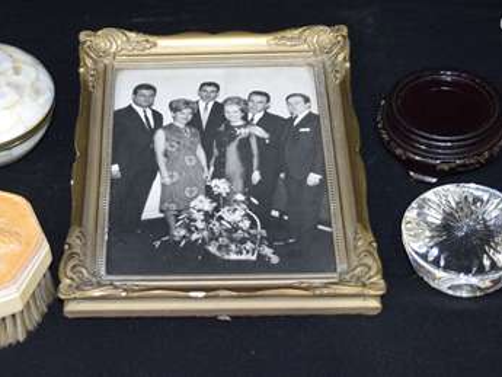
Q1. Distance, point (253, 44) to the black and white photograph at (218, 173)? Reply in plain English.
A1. Roughly 0.13 m.

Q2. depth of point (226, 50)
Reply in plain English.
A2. Somewhere near 1.39 m.

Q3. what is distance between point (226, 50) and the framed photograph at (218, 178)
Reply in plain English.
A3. 0.12 m

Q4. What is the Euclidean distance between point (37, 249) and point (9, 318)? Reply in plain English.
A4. My estimate is 0.06 m.

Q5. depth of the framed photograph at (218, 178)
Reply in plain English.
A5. Looks like 1.32 m.

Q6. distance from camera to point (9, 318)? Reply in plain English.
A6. 1.24 m or so.

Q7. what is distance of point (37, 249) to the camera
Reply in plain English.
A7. Estimated at 1.23 m.

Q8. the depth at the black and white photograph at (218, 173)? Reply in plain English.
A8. Approximately 1.32 m.

